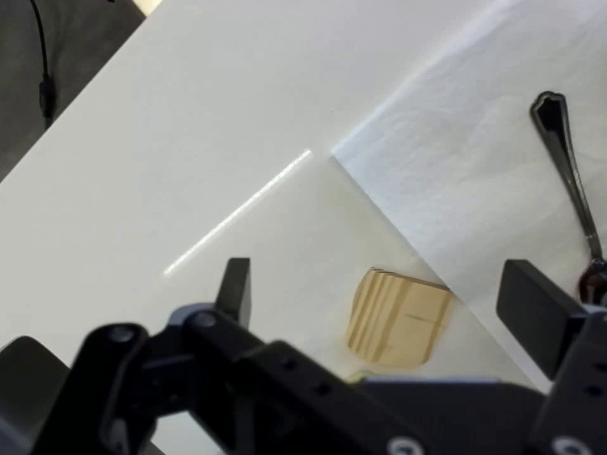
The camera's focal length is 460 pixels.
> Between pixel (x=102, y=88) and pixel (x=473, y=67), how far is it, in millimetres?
approximately 232 mm
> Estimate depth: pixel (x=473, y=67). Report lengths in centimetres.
approximately 27.6 cm
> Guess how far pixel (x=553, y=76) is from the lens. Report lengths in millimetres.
approximately 274 mm
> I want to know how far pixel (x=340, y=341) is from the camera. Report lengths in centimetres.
approximately 34.5 cm
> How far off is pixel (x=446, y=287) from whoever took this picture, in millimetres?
approximately 325 mm
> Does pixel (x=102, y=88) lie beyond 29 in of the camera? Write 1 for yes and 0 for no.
0
